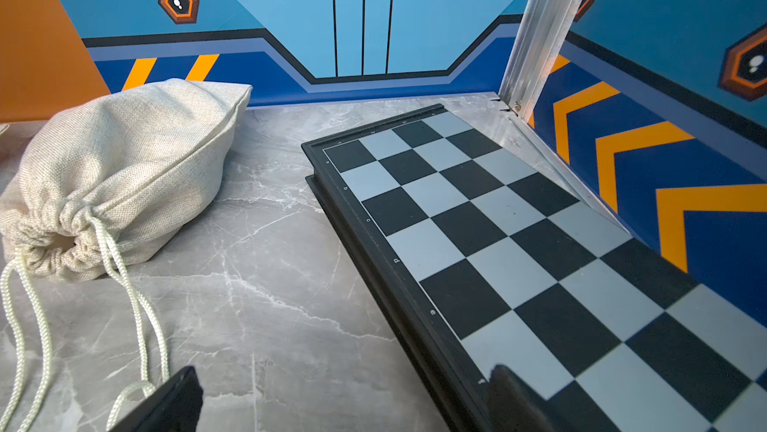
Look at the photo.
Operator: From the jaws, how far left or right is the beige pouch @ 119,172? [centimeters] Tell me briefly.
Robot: 14.8 centimetres left.
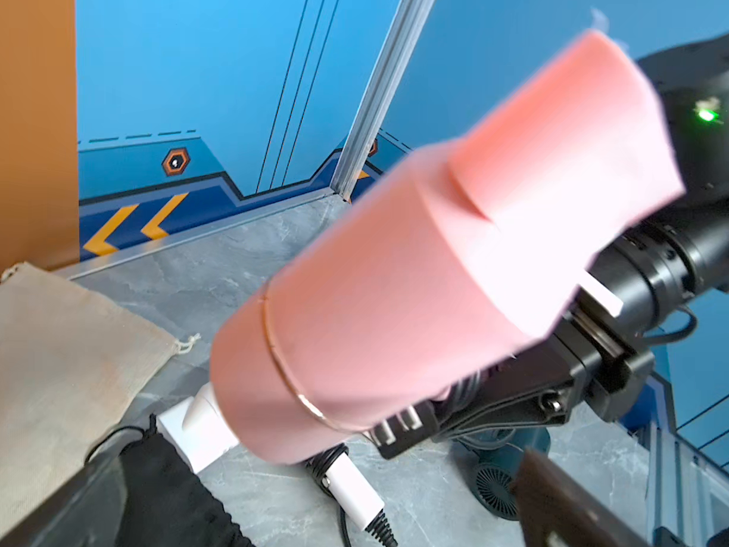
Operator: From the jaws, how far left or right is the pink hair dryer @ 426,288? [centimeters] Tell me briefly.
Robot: 2.7 centimetres right.
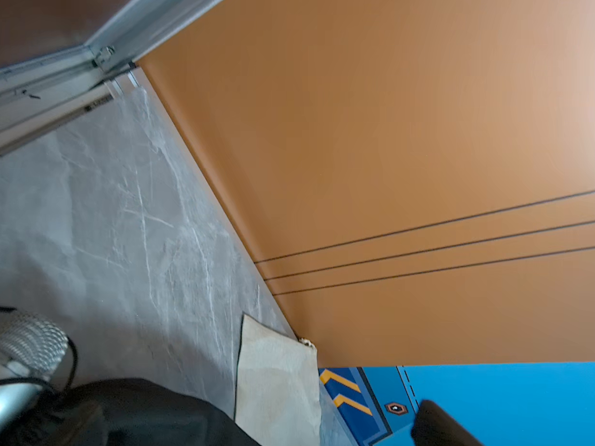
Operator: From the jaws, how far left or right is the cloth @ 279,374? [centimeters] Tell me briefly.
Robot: 2.8 centimetres right.
